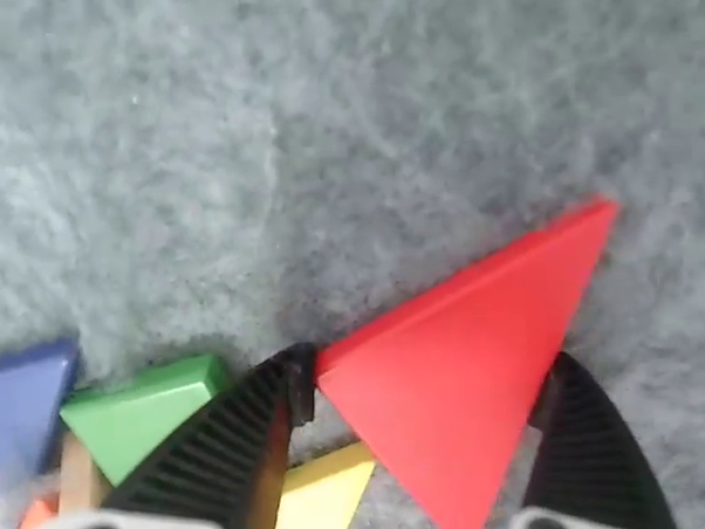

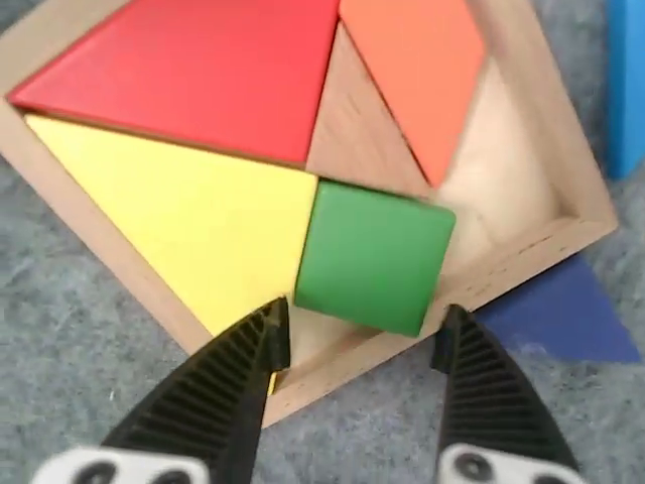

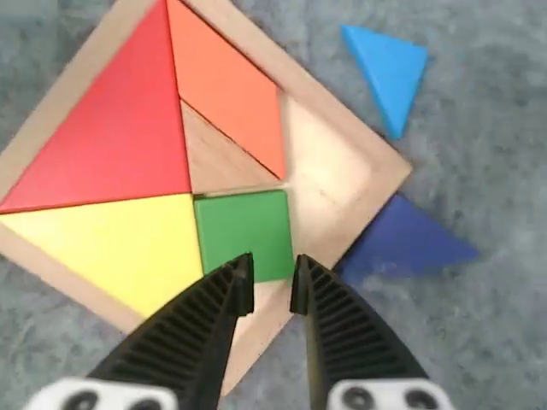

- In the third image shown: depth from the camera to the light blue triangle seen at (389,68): 15 cm
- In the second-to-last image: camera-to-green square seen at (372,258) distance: 12 cm
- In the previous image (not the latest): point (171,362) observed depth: 14 cm
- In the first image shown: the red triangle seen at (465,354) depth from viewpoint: 10 cm
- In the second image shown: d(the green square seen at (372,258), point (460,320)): 3 cm
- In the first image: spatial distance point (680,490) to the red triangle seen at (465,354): 7 cm
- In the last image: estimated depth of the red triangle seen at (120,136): 14 cm
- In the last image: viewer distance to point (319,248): 16 cm
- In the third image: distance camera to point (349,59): 15 cm
